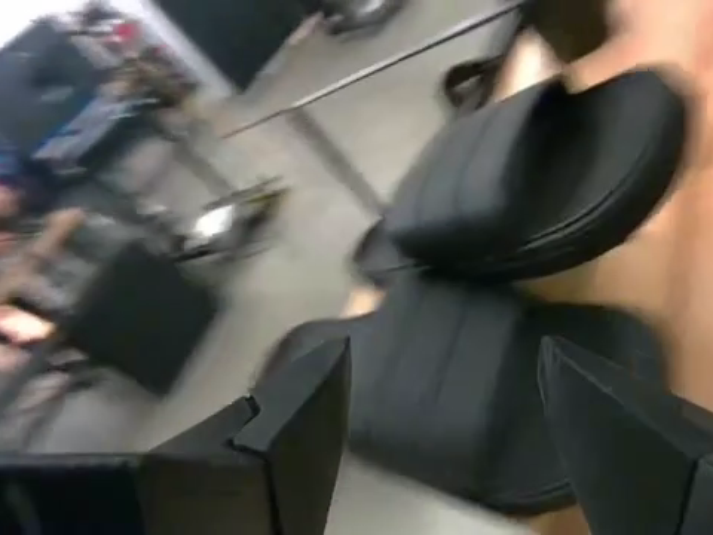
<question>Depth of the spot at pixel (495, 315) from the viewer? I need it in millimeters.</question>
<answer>223 mm.</answer>
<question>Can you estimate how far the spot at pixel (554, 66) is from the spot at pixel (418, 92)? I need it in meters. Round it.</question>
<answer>2.60 m.</answer>
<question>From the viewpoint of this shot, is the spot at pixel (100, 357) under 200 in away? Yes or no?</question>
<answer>Yes.</answer>
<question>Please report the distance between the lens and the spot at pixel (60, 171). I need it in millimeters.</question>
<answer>2735 mm.</answer>
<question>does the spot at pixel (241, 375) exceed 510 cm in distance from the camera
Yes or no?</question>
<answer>No.</answer>
